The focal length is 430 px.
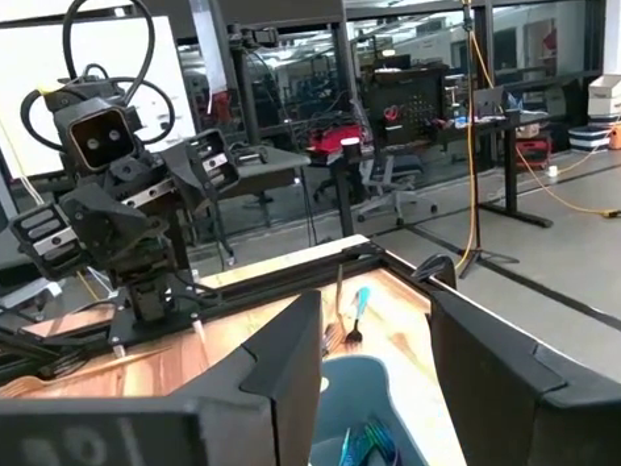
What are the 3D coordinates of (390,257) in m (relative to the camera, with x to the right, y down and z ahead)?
(0.136, 0.041, 0.717)

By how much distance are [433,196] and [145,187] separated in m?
3.501

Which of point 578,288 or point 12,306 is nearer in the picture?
point 12,306

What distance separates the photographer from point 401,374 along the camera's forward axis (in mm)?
456

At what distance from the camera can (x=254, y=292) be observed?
0.690 metres

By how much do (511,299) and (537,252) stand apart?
24.76 inches

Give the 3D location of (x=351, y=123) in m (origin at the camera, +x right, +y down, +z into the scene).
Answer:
(0.261, -0.681, 2.638)

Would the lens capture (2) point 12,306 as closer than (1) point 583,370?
No

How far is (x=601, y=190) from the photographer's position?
10.975ft

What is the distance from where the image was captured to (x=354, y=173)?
3376 millimetres

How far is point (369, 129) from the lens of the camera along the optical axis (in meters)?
2.378

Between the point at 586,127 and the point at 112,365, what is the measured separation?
5369 mm

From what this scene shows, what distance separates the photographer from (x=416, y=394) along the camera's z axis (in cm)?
42.4

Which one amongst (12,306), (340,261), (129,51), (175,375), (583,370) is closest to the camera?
(583,370)

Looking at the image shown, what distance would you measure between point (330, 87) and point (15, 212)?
256.1 centimetres

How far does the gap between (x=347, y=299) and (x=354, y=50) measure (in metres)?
3.349

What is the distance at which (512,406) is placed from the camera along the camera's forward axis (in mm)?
63

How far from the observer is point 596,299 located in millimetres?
1966

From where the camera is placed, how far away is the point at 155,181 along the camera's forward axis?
39.1cm

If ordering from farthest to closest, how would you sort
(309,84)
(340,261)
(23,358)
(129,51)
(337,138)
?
(309,84), (129,51), (337,138), (340,261), (23,358)

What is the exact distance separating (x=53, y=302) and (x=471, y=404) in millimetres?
2160

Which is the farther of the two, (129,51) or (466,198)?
(466,198)

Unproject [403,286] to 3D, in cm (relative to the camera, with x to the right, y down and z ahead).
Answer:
(14.2, 8.1, 64.3)
